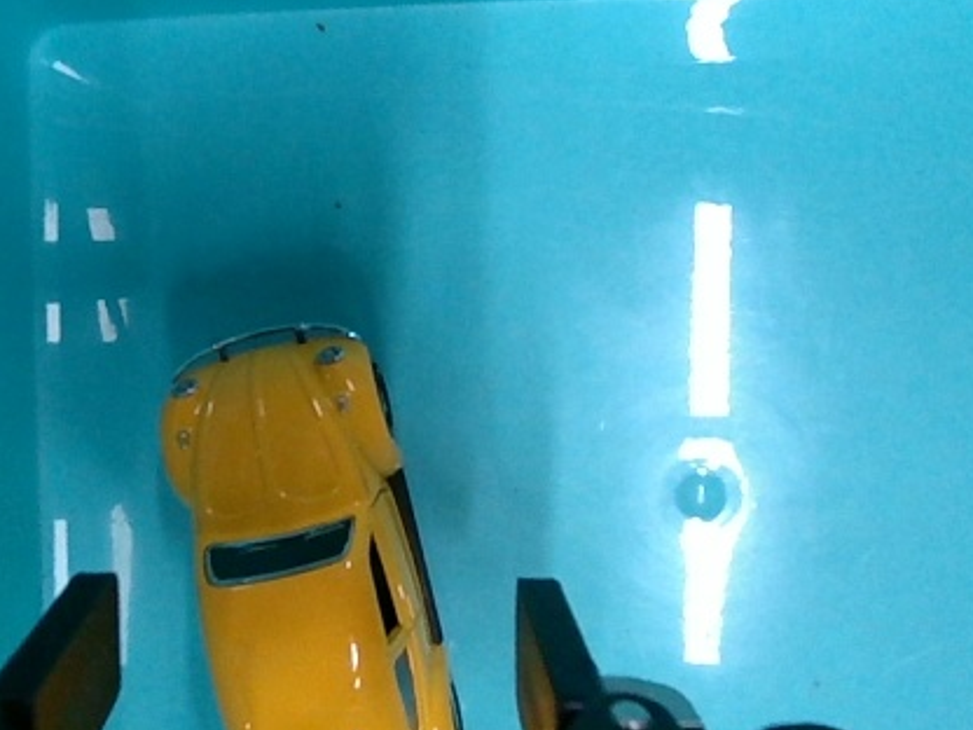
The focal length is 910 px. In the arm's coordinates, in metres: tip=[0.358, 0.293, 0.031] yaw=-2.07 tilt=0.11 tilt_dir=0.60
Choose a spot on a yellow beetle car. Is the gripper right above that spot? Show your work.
Yellow beetle car: pixel (323, 635)
Spot straight below the gripper: (317, 615)
Offset right in the picture ≈ 0.001 m
Offset up in the picture ≈ -0.003 m
Picture right, in the arm's axes = (cos(yaw), sin(yaw)) = (cos(-2.07), sin(-2.07)) = (-0.479, -0.878)
Picture up, in the arm's axes = (-sin(yaw), cos(yaw)) = (0.878, -0.479)
Move = offset right × picture right + offset up × picture up = 0.001 × (-0.479, -0.878) + (-0.003) × (0.878, -0.479) = (-0.003, 0.001) m
New position = tip + move = (0.358, 0.293) + (-0.003, 0.001) = (0.355, 0.294) m
Length of the move = √((-0.003)² + 0.001²) = 0.003 m
Lined up (within 0.02 m)? 0.003 < 0.02, so yes
